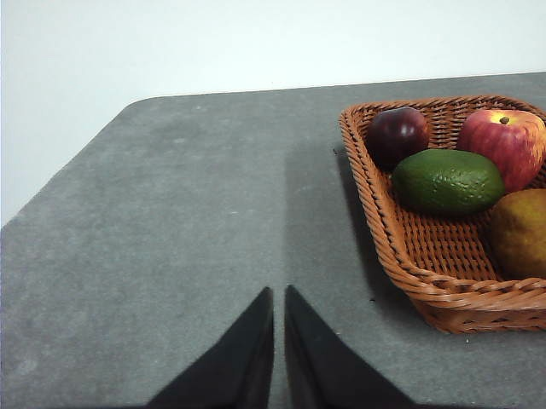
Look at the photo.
In the image, is the red-and-yellow apple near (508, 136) down or up with respect to the brown wicker basket near (437, 257)? Answer: Up
Which vertical direction in the frame gets the brown wicker basket near (437, 257) over to the green avocado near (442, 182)? Answer: Up
Please say whether the green avocado is too wide for gripper fingers that open to 3.8cm. Yes or no? Answer: Yes
Which vertical direction in the frame gets the red-and-yellow apple over to the brownish-yellow fruit near (518, 215)? Answer: Down
